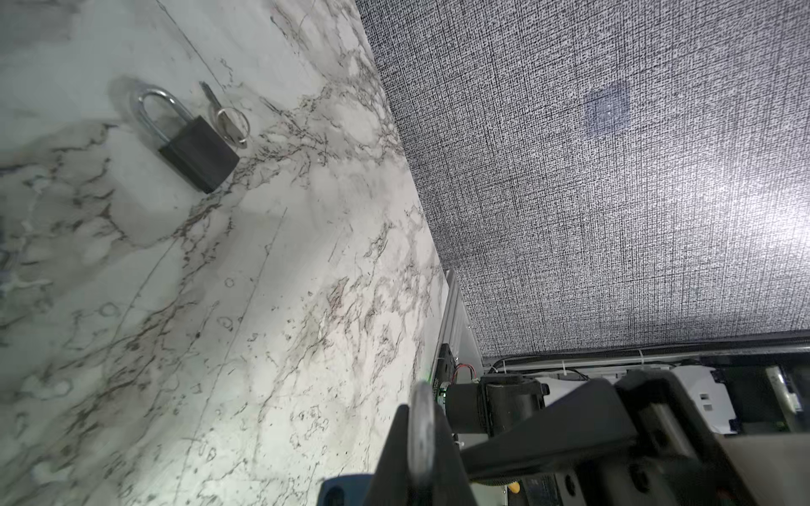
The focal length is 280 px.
In reality, the charcoal padlock is 0.03 m wide.
The charcoal padlock is at a depth of 0.15 m.
